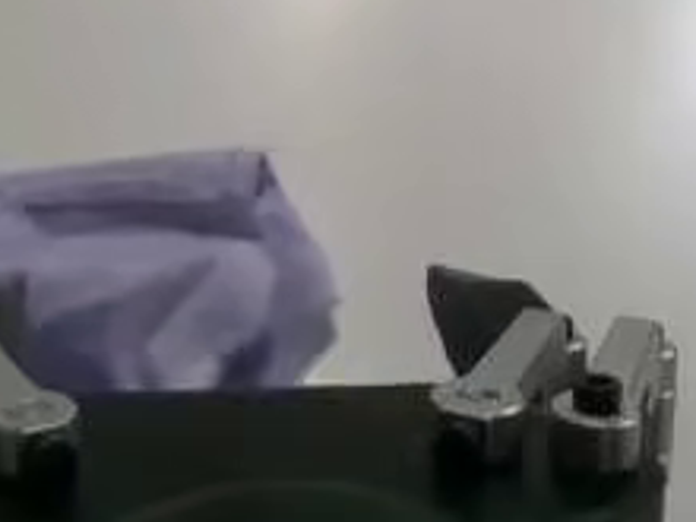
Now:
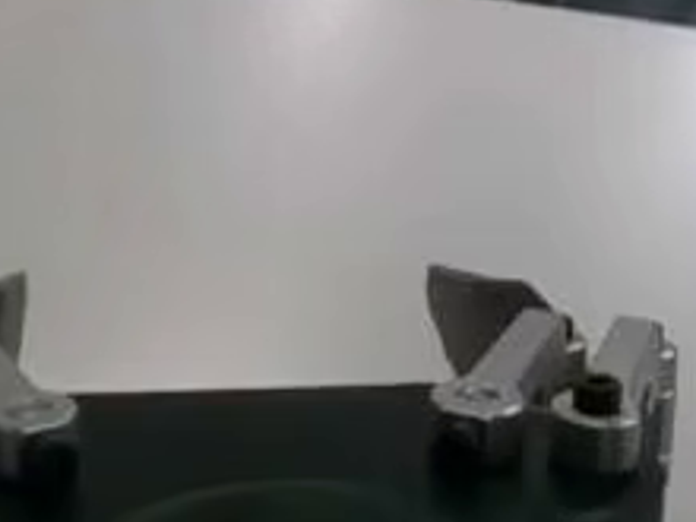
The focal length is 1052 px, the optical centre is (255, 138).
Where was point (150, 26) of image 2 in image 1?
out of view
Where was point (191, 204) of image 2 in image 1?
[167, 143]
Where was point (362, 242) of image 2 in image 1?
[341, 177]
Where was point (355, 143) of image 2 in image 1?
[335, 82]
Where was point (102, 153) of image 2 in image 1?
[78, 95]
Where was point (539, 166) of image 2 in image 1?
[521, 100]
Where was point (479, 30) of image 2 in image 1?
out of view
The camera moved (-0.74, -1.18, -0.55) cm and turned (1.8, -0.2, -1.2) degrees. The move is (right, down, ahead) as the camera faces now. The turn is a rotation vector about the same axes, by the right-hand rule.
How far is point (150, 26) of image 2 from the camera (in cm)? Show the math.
In image 1: out of view, so can't triangulate
Depth by eye ≈ 53.7 cm
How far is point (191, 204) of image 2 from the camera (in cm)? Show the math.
In image 1: (167, 143)
Lens distortion: small
Without the rotation = (167, 143) rotated by (-1.8, 0.2, 1.2) degrees = (170, 174)
Shift in y = 174 − 204 = -30 px
Pixels from centre = 174 − 138 = 36 px
Depth = (focal length × move down − pixels from centre × move ahead) ÷ shift = (1052 × (-1.18) − 36 × (-0.55)) ÷ (-30) = (-1241.36 − (-19.8)) ÷ (-30) = -1221.56 ÷ (-30) = 40.7 cm
